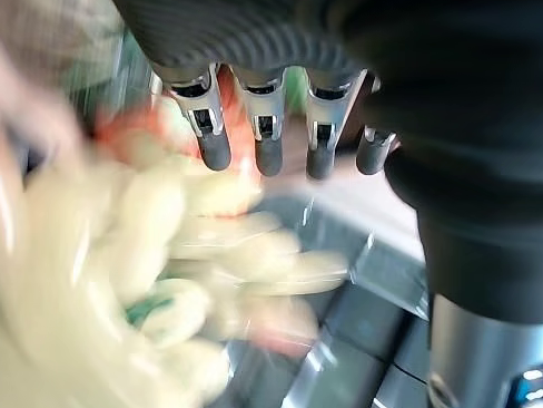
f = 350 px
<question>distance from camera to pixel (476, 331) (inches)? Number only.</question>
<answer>2.2</answer>
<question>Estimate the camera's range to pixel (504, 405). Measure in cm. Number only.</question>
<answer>6.0</answer>
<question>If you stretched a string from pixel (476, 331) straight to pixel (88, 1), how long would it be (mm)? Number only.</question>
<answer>290</answer>
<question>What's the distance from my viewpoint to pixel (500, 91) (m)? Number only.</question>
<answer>0.038</answer>
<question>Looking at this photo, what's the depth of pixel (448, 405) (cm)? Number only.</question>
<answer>6.6</answer>
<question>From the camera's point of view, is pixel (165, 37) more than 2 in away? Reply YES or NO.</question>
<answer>YES</answer>
